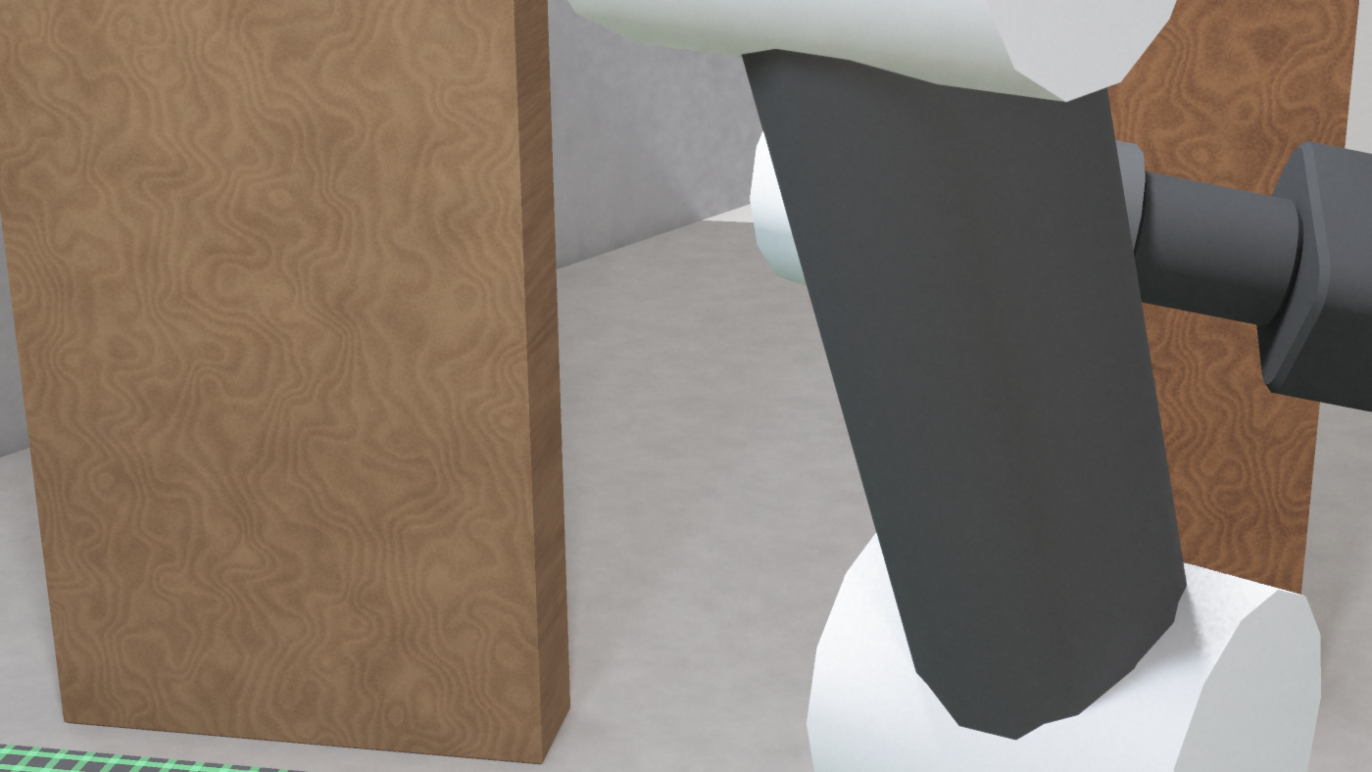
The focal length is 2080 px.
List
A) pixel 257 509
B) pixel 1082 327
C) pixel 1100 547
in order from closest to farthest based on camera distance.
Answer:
1. pixel 1082 327
2. pixel 1100 547
3. pixel 257 509

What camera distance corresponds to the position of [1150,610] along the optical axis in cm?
41.8

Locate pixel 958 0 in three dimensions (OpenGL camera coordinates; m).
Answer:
(0.039, 0.055, -0.297)

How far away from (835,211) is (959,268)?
0.023 meters

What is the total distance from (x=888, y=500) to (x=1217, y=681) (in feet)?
0.258

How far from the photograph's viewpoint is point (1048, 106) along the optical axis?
34.4 centimetres

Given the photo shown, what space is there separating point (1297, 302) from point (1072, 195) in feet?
1.206

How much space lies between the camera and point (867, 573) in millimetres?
462

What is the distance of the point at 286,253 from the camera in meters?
2.209

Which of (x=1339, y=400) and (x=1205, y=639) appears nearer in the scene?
(x=1205, y=639)

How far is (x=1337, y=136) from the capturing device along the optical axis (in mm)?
2136

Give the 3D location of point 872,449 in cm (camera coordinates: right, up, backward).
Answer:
(3.6, -1.2, -39.7)

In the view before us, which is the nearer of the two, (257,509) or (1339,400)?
(1339,400)

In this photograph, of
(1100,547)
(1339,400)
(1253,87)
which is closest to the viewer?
(1100,547)

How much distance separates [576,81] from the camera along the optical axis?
4.180m

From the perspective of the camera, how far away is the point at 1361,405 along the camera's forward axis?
2.318 feet

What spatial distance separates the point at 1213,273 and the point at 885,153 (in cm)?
38.5

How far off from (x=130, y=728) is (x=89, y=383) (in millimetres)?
433

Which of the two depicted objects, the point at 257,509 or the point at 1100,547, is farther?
the point at 257,509

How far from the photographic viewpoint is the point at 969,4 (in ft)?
0.974

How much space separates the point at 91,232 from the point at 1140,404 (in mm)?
1996

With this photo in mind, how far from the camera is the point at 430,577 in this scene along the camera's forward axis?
2.308 m

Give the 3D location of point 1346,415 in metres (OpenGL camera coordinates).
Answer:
(1.080, -0.049, -3.402)
